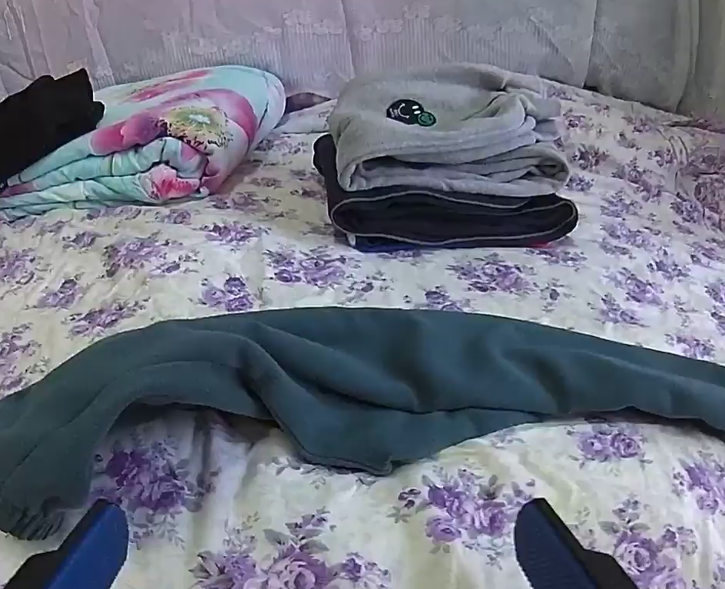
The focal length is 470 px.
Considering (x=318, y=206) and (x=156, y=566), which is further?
(x=318, y=206)

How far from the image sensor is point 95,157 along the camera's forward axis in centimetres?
49.8

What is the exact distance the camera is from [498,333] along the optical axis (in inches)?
10.90

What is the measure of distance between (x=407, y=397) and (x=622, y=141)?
74.5 cm

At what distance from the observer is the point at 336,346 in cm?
25.5

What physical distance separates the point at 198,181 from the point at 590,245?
44.9cm

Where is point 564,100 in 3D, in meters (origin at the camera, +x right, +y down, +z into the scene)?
(0.380, -0.376, 0.779)

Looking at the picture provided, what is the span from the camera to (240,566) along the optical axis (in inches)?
6.49

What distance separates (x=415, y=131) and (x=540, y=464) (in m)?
0.290

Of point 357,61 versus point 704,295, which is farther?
point 357,61

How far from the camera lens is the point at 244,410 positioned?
8.06 inches

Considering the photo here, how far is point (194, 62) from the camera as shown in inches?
31.03

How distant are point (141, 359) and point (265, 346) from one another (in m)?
0.077

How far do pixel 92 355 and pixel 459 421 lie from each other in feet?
0.604

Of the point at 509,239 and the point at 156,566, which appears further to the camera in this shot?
the point at 509,239

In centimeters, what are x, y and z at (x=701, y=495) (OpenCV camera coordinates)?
(19.6, 10.1, 19.8)

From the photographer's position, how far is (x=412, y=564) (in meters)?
0.172

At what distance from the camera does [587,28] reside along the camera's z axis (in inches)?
28.68

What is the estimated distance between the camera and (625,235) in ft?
1.778

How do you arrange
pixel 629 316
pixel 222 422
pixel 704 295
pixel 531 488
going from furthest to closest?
pixel 704 295 > pixel 629 316 > pixel 222 422 > pixel 531 488

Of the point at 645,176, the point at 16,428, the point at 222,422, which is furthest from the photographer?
the point at 645,176

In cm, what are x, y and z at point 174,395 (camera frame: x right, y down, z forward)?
(-7.0, 3.6, 16.3)

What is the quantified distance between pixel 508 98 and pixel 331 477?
39.1 cm
